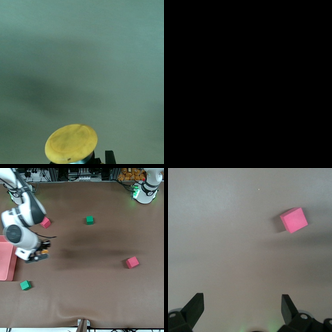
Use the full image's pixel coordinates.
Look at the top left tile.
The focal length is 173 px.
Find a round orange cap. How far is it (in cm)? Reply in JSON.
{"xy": [71, 144], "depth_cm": 12.5}
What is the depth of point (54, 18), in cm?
30.7
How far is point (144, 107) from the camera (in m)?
0.348
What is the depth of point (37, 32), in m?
0.317
